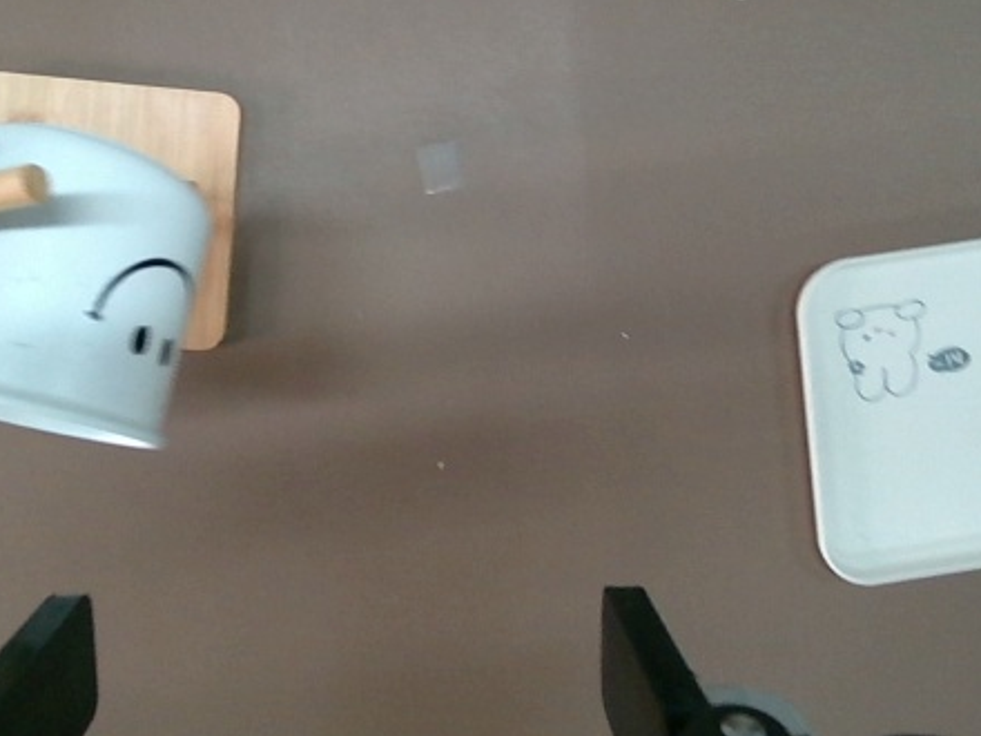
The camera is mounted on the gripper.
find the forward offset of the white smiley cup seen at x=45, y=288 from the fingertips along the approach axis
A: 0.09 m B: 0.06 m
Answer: A: 0.09 m
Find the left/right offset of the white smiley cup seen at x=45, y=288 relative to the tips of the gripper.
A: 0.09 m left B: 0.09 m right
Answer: A: 0.09 m left
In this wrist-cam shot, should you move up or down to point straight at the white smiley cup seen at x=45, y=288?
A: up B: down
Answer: A: up
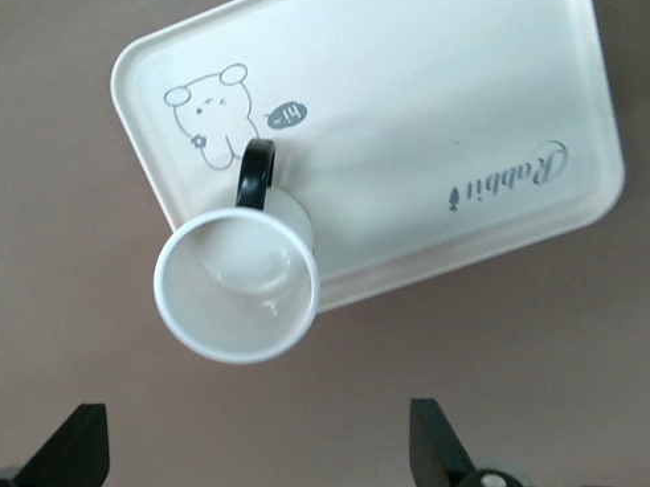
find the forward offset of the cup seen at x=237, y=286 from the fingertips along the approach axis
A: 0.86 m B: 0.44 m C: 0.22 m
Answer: C: 0.22 m
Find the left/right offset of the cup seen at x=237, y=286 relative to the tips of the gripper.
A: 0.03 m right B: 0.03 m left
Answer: B: 0.03 m left
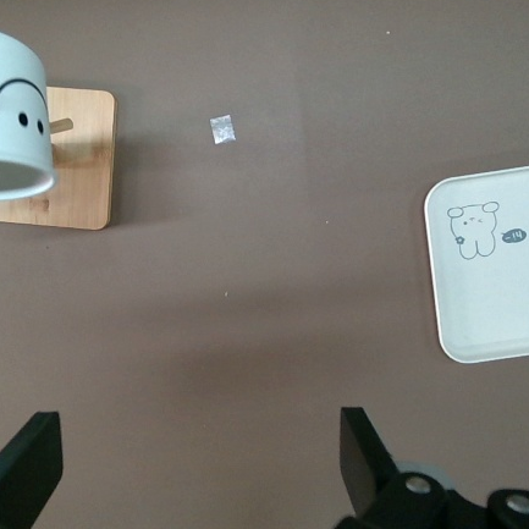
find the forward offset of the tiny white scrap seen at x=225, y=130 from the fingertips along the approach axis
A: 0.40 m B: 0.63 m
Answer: A: 0.40 m
